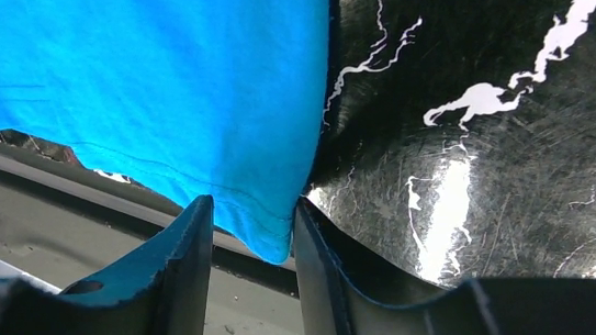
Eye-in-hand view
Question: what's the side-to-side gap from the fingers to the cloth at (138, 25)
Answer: Close to 3.5cm left.

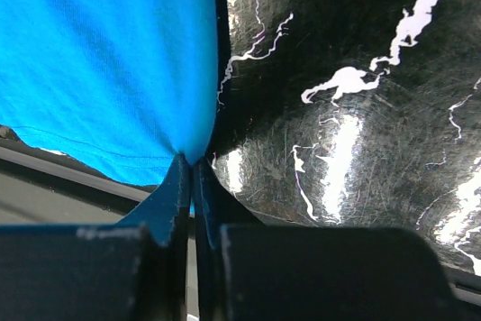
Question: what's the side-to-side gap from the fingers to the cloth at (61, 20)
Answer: Close to 4.5cm left.

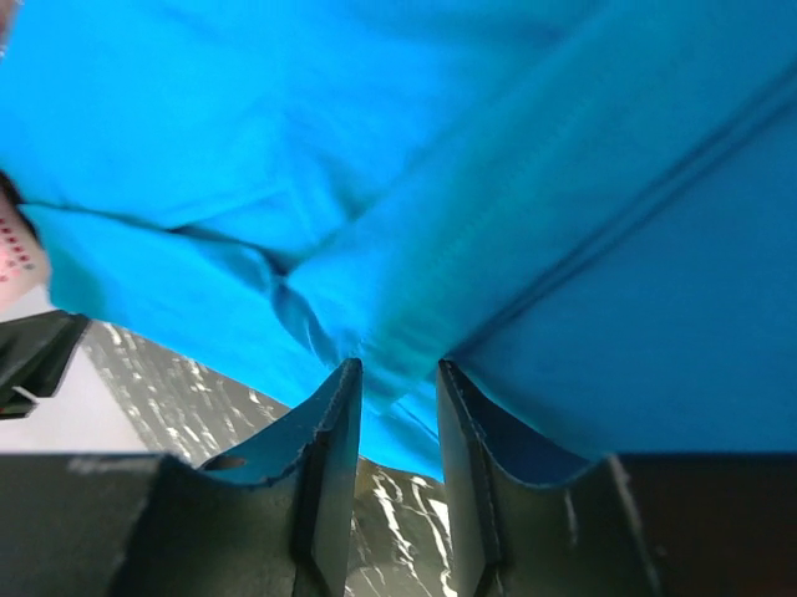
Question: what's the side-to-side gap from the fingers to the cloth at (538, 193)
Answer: Close to 3.3cm right.

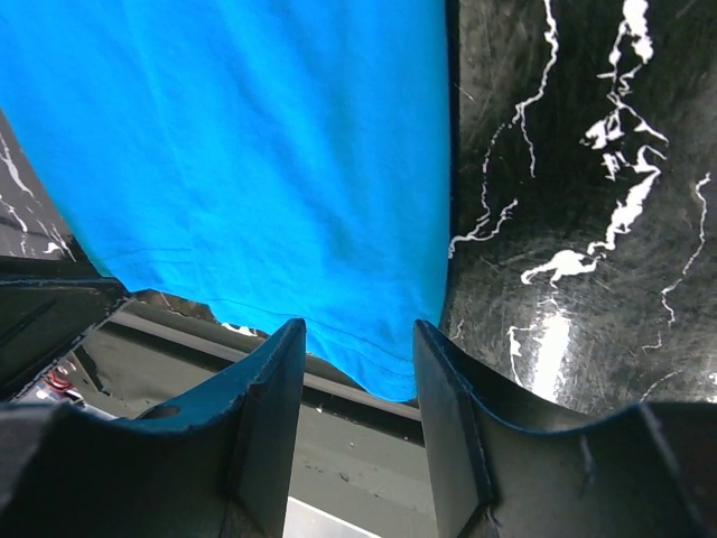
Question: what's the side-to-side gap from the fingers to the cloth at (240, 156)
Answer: Close to 4.1cm left.

